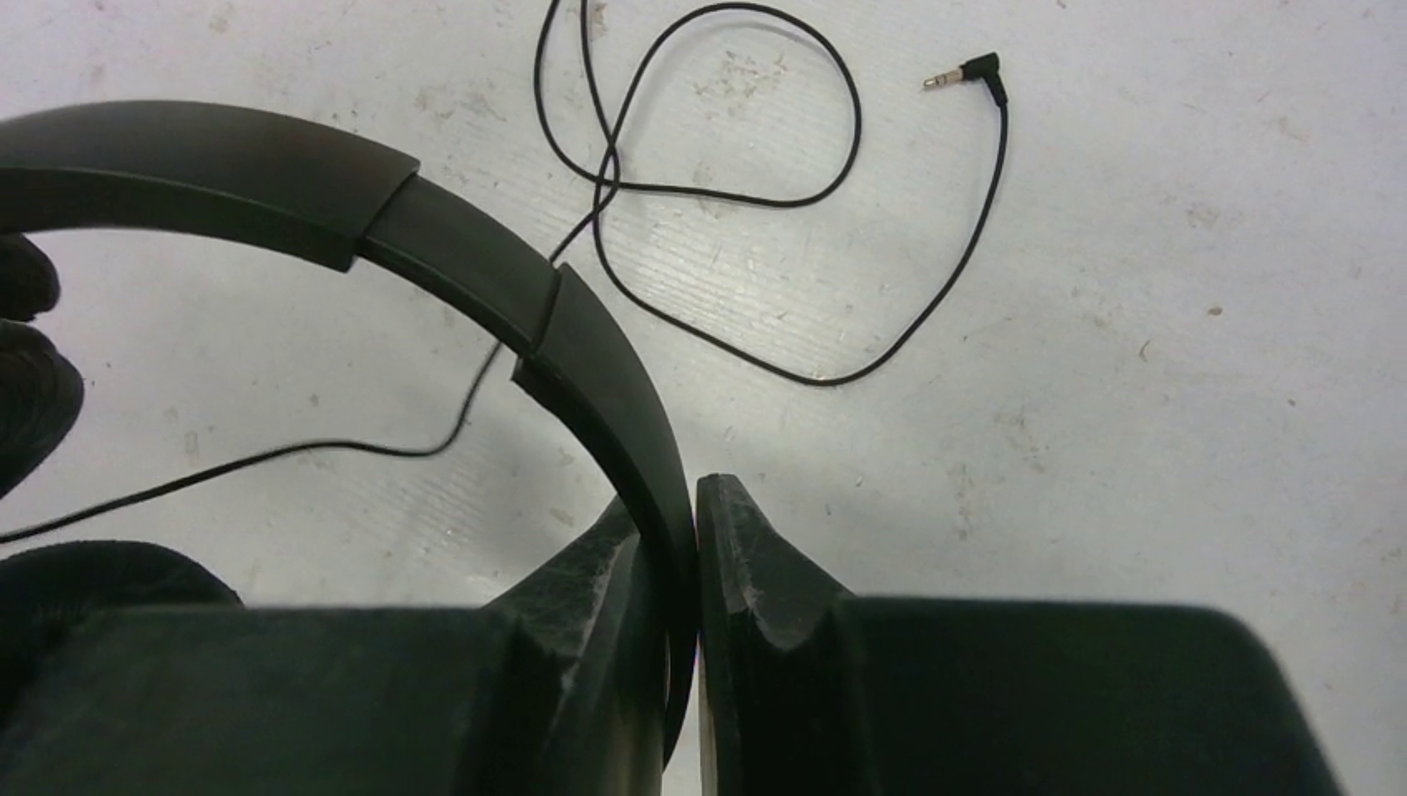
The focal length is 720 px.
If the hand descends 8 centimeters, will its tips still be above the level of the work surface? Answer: yes
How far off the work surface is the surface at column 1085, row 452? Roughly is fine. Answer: It's 0 centimeters up.
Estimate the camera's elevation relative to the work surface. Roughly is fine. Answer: The camera is at 29 centimeters.
